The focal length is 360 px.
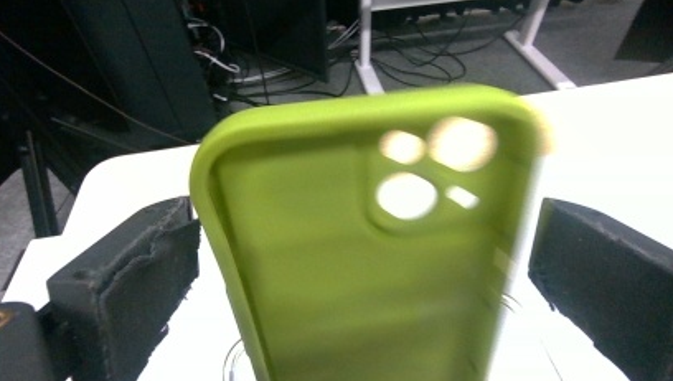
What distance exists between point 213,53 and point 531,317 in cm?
136.9

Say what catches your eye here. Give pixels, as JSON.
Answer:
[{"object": "green case", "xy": [370, 254]}]

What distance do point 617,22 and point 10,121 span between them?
95.13 inches

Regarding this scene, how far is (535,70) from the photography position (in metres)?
1.506

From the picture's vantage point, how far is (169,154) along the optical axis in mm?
324

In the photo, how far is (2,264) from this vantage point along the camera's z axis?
1.067 meters

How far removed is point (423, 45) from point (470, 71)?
288 mm

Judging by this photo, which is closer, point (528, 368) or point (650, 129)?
point (528, 368)

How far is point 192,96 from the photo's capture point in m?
1.163

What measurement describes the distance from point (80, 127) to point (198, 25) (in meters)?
0.555

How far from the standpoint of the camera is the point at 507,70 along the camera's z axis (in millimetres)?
1518

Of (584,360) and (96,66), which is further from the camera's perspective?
(96,66)

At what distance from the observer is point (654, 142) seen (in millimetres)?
268

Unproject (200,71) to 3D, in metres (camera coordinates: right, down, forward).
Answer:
(-0.430, -0.375, 1.120)

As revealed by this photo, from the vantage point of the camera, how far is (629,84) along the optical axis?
352mm

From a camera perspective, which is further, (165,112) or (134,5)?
(165,112)

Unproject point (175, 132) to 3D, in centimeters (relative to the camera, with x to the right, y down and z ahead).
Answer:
(-55.6, -19.9, 122.6)

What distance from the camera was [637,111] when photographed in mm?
326
